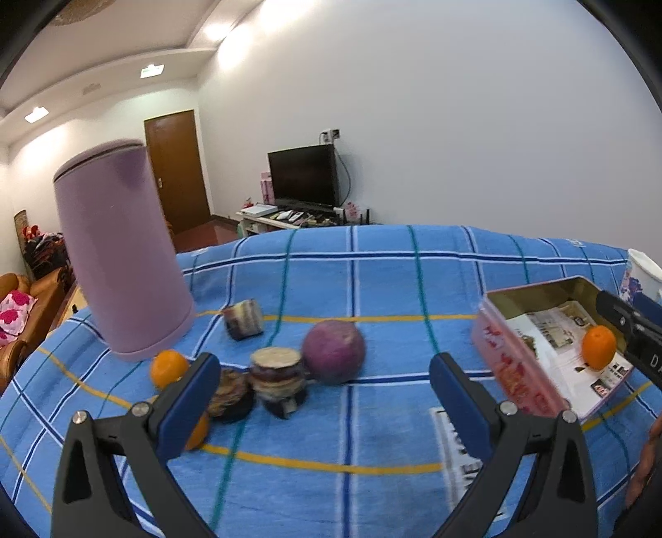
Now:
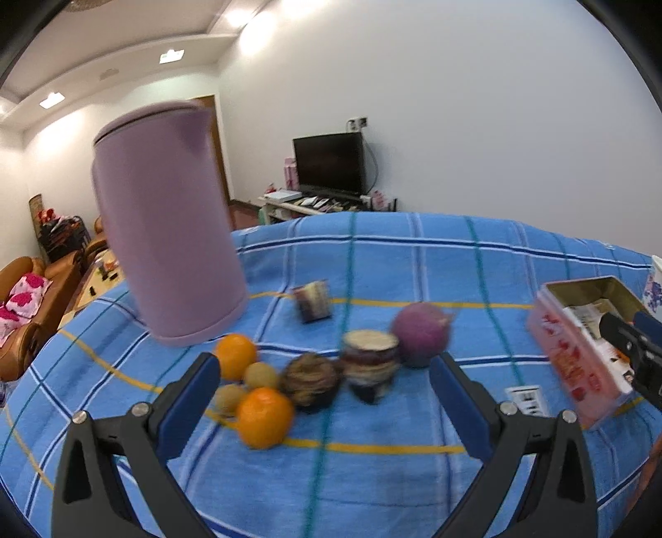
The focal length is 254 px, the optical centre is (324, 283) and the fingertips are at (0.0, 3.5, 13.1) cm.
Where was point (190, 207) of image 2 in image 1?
[131, 238]
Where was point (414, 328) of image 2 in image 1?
[318, 346]
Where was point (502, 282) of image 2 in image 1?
[446, 292]
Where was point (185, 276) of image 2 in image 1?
[131, 298]
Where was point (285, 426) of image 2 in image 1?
[200, 433]
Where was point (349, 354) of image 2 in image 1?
[254, 370]
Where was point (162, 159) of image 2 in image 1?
[106, 196]
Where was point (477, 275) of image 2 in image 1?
[417, 286]
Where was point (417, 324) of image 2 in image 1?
[322, 342]
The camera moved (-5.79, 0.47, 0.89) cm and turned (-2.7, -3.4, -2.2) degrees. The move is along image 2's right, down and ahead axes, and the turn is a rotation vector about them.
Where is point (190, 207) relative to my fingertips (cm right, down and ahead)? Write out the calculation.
In image 1: (131, 238)
Lens distortion: too large to triangulate
Depth ~ 19.0 cm
Right of the camera ~ -11.6 cm
Down from the camera ~ -6.5 cm
Offset = (right, down, depth) - fingertips = (-11.6, -6.5, 19.0) - (0.0, 3.5, 13.1) = (-11.6, -10.0, 5.9) cm
Between the fingers? no
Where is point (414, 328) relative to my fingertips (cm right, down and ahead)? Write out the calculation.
In image 1: (318, 346)
Lens distortion: small
Corrected for the turn = (318, 346) rotated by (2.7, 3.4, 2.2) degrees = (331, 333)
Disparity in x = 331 - 414 = -83 px
Pixels from centre = 331 - 324 = 7 px
Depth = (focal length * move right - pixels from centre * move ahead) / disparity = (254 * (-5.79) - 7 * 0.89) / (-83) = (-1470.66 - 6.23) / (-83) = -1476.89 / (-83) = 17.8 cm
Right of the camera ~ 6.7 cm
Down from the camera ~ 3.4 cm
Offset = (right, down, depth) - fingertips = (6.7, 3.4, 17.8) - (0.0, 3.5, 13.1) = (6.7, -0.1, 4.7) cm
Between the fingers? no
